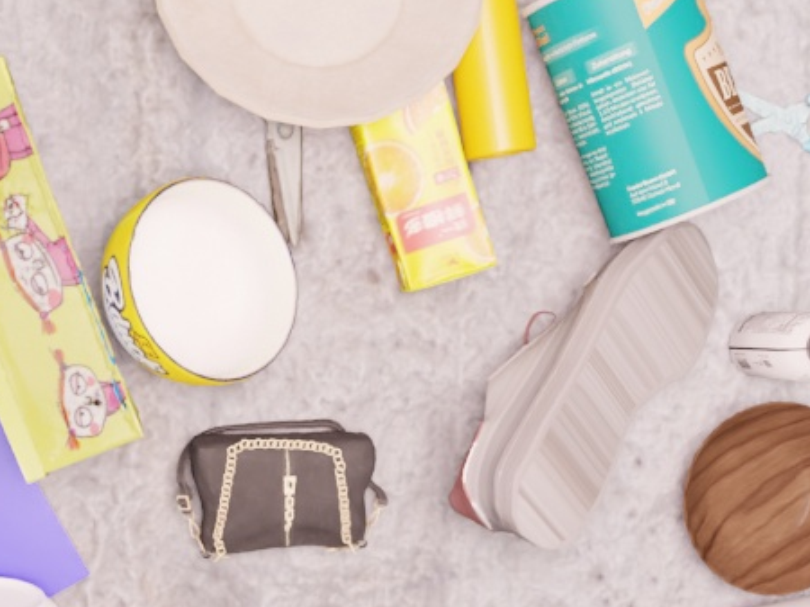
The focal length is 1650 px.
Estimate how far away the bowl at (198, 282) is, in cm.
95.0
